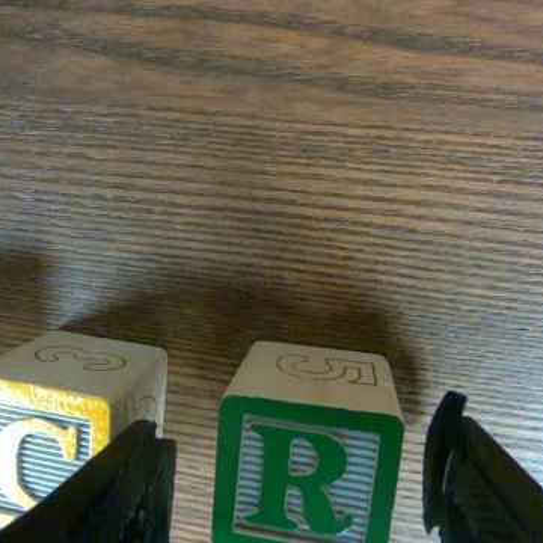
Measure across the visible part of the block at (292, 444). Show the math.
Actual size ≈ 3.0 cm
Endpoints: (217, 440), (400, 452)
Size in the image = √((400 - 217)² + (452 - 440)²) = 183 px
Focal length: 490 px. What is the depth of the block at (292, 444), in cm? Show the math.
Distance from the camera = focal length × actual size / size in the image = 490 × 3.0 / 183 = 8.0 cm
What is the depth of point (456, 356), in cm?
10.5
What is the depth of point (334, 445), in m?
0.080
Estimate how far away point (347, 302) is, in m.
0.107
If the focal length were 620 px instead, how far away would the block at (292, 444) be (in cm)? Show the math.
Distance from the camera = focal length × actual size / size in the image = 620 × 3.0 / 183 = 10.2 cm
